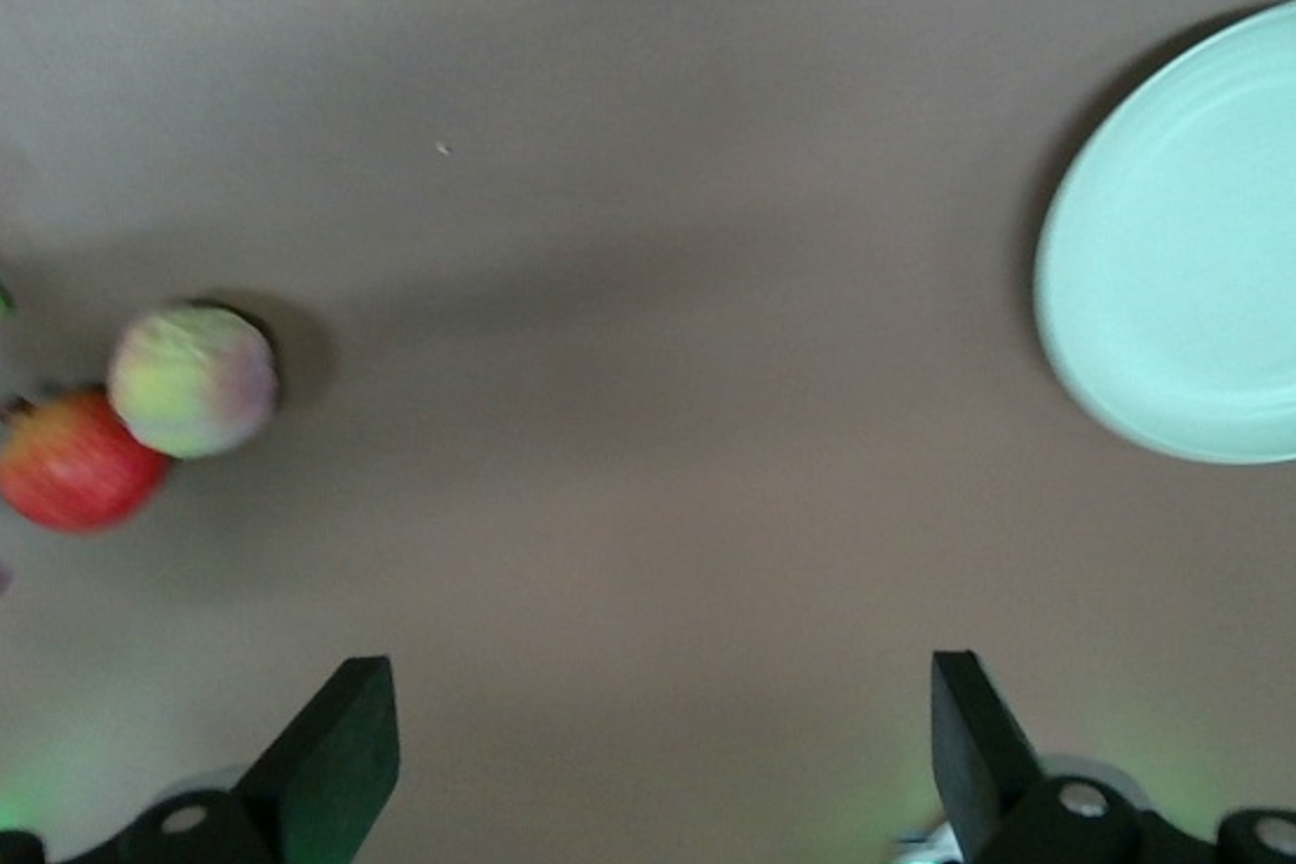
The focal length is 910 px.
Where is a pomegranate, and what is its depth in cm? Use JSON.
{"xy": [73, 459], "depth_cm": 48.8}
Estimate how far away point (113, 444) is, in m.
0.500
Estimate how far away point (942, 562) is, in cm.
53.4
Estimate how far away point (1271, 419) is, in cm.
45.3
